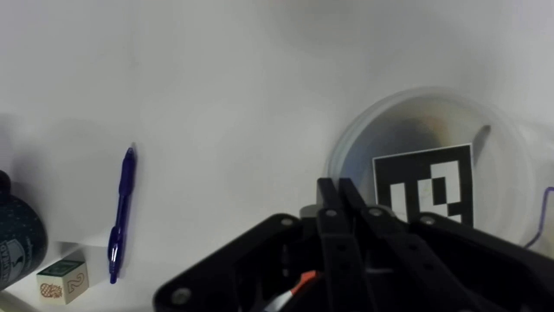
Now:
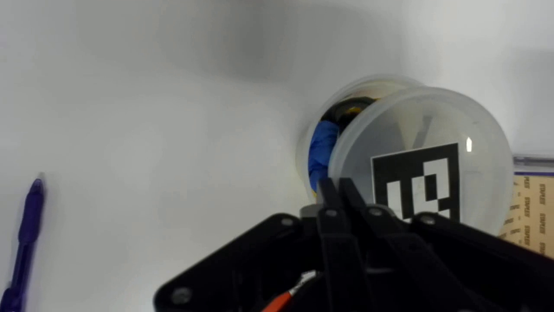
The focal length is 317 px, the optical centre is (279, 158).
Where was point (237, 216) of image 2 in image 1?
[285, 197]
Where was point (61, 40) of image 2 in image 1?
[145, 31]
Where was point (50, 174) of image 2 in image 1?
[140, 144]
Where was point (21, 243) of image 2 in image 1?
[121, 195]
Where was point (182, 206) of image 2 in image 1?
[237, 181]
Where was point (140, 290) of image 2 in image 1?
[202, 245]
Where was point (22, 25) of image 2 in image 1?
[118, 20]
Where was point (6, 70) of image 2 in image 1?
[109, 59]
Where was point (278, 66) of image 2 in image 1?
[336, 47]
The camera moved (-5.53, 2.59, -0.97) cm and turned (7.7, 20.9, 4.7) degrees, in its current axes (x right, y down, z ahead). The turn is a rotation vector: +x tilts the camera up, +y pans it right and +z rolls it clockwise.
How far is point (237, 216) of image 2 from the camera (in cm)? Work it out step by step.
In image 1: (285, 197)
Lens distortion: small
With the camera's turn undone = (285, 197) rotated by (-7.7, -20.9, -4.7) degrees = (169, 250)
Parallax in x = 169 - 237 = -68 px
Pixels from centre = 169 - 279 = -110 px
Depth = (focal length × move right - pixels from centre × move ahead) / parallax = (317 × (-5.53) - (-110) × (-0.97)) / (-68) = (-1753.01 - 106.7) / (-68) = -1859.71 / (-68) = 27.3 cm
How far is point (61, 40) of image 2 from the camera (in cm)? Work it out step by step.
In image 1: (145, 31)
Lens distortion: small
With the camera's turn undone = (145, 31) rotated by (-7.7, -20.9, -4.7) degrees = (-25, 70)
Parallax in x = -25 - 61 = -86 px
Pixels from centre = -25 - 279 = -304 px
Depth = (focal length × move right - pixels from centre × move ahead) / parallax = (317 × (-5.53) - (-304) × (-0.97)) / (-86) = (-1753.01 - 294.88) / (-86) = -2047.89 / (-86) = 23.8 cm
